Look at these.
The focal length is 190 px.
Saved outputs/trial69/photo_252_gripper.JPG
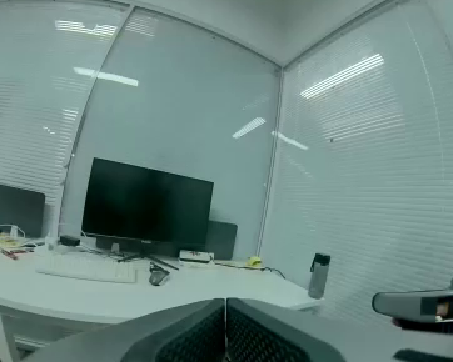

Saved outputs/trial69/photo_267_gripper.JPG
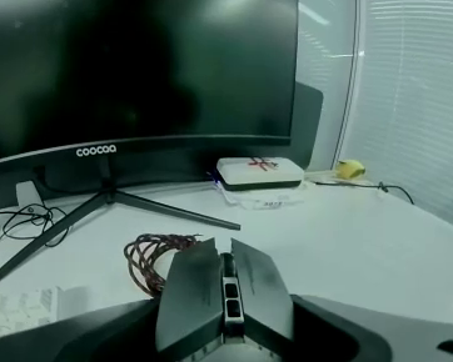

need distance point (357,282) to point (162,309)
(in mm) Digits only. 215
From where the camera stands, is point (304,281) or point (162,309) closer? point (162,309)
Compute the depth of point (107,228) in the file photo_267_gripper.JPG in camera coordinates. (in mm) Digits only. 230
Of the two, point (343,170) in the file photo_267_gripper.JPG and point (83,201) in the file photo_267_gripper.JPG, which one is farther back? point (343,170) in the file photo_267_gripper.JPG
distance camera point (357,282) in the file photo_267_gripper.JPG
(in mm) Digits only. 172
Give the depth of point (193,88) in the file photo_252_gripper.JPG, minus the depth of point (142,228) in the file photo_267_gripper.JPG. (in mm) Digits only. 945
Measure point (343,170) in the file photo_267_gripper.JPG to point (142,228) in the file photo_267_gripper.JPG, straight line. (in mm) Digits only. 600
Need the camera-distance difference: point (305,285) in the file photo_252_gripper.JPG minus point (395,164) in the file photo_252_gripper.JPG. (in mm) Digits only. 221
